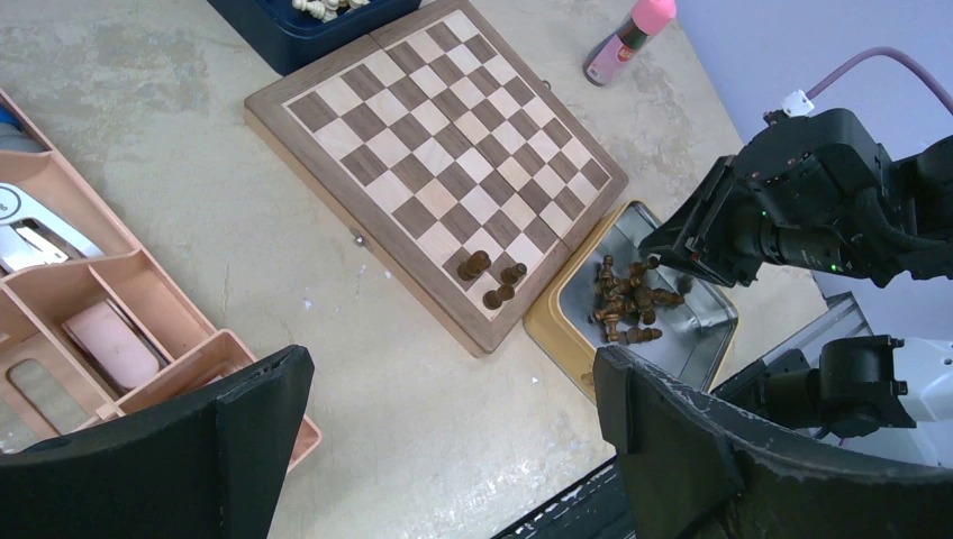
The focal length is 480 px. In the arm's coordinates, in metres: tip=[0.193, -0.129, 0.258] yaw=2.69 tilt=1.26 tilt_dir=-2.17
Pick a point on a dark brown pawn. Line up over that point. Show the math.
Dark brown pawn: pixel (474, 266)
Spot straight below the gripper: (325, 424)
Offset right in the picture ≈ 0.095 m
Offset up in the picture ≈ 0.125 m
Picture right, in the arm's axes = (cos(yaw), sin(yaw)) = (cos(2.69), sin(2.69)) = (-0.900, 0.436)
Picture up, in the arm's axes = (-sin(yaw), cos(yaw)) = (-0.436, -0.900)
Move = offset right · picture right + offset up · picture up = 0.095 · (-0.900, 0.436) + 0.125 · (-0.436, -0.900) = (-0.140, -0.071) m
New position = tip + move = (0.193, -0.129) + (-0.140, -0.071) = (0.053, -0.200) m
Distance to move = √((-0.140)² + (-0.071)²) = 0.157 m
Lined up to begin with (within 0.02 m)? 0.157 ≥ 0.02, so no
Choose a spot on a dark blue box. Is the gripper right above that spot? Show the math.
Dark blue box: pixel (282, 33)
Spot straight below the gripper: (325, 424)
Offset right in the picture ≈ -0.082 m
Offset up in the picture ≈ 0.295 m
Picture right, in the arm's axes = (cos(yaw), sin(yaw)) = (cos(2.69), sin(2.69)) = (-0.900, 0.436)
Picture up, in the arm's axes = (-sin(yaw), cos(yaw)) = (-0.436, -0.900)
Move = offset right · picture right + offset up · picture up = -0.082 · (-0.900, 0.436) + 0.295 · (-0.436, -0.900) = (-0.055, -0.301) m
New position = tip + move = (0.193, -0.129) + (-0.055, -0.301) = (0.138, -0.430) m
Distance to move = √((-0.055)² + (-0.301)²) = 0.306 m
Lined up (within 0.02 m)? 0.306 ≥ 0.02, so no
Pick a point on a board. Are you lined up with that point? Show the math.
Board: pixel (418, 120)
Spot straight below the gripper: (325, 424)
Offset right in the picture ≈ 0.045 m
Offset up in the picture ≈ 0.272 m
Picture right, in the arm's axes = (cos(yaw), sin(yaw)) = (cos(2.69), sin(2.69)) = (-0.900, 0.436)
Picture up, in the arm's axes = (-sin(yaw), cos(yaw)) = (-0.436, -0.900)
Move = offset right · picture right + offset up · picture up = 0.045 · (-0.900, 0.436) + 0.272 · (-0.436, -0.900) = (-0.159, -0.225) m
New position = tip + move = (0.193, -0.129) + (-0.159, -0.225) = (0.034, -0.354) m
Distance to move = √((-0.159)² + (-0.225)²) = 0.276 m
Lined up (within 0.02 m)? 0.276 ≥ 0.02, so no
